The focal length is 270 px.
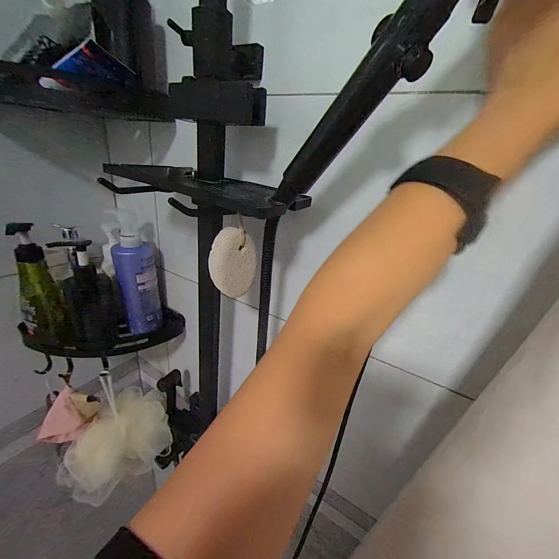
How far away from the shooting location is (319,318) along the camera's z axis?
0.164 m

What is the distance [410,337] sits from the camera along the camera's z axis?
1.081 feet

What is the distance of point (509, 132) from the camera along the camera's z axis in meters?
0.187

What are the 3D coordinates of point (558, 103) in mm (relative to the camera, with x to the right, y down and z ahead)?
(184, -117, 176)

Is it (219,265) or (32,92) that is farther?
(32,92)

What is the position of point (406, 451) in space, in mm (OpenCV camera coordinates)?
(175, 237, 369)

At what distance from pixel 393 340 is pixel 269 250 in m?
0.195

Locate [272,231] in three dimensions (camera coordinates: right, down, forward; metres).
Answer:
(-0.008, -0.054, 0.304)

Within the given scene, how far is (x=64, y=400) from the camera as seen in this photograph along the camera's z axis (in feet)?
1.472

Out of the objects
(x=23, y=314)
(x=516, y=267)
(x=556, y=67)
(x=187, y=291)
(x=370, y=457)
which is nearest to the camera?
(x=556, y=67)

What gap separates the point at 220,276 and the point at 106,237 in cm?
36.6

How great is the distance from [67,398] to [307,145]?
1.775 ft

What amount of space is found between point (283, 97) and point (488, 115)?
8.40 inches

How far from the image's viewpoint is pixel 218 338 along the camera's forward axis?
432 millimetres

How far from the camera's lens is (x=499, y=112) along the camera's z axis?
0.624 ft

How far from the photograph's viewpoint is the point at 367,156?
29.4cm

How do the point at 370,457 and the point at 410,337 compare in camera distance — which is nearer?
the point at 410,337

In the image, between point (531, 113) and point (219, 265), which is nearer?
point (531, 113)

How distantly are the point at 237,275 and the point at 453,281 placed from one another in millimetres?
240

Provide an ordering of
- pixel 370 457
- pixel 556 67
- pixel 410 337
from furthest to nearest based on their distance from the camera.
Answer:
pixel 370 457 → pixel 410 337 → pixel 556 67

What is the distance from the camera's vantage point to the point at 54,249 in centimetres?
41.7

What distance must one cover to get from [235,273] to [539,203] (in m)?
0.294

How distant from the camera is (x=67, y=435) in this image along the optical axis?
1.607ft
